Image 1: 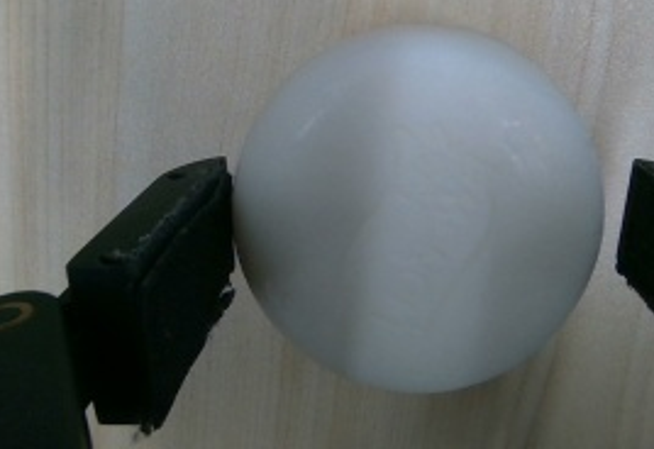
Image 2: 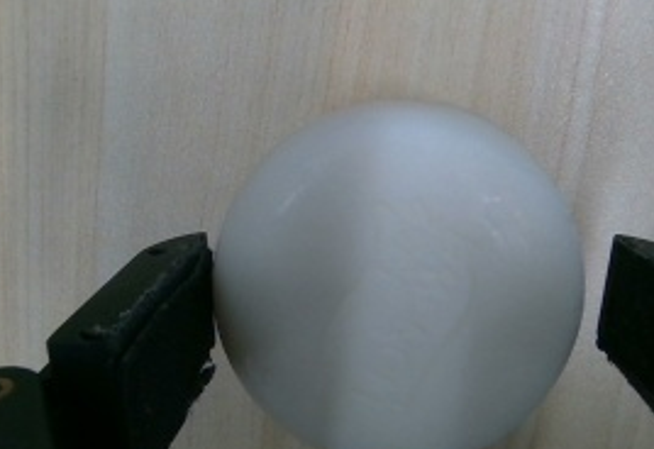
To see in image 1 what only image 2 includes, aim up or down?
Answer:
up
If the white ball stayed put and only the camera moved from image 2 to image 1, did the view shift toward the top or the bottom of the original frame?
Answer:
the bottom
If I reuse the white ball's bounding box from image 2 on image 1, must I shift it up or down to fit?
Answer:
up
